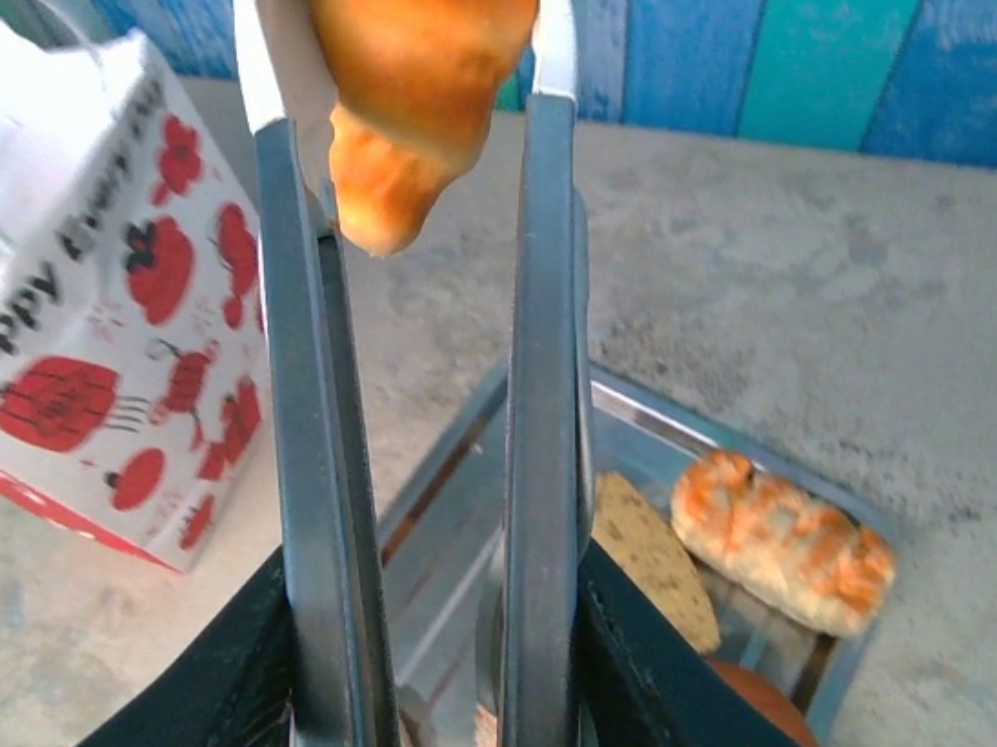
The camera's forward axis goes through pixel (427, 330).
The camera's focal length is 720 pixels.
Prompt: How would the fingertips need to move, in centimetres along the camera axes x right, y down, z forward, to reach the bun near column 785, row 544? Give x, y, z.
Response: (18.1, 7.7, 26.7)

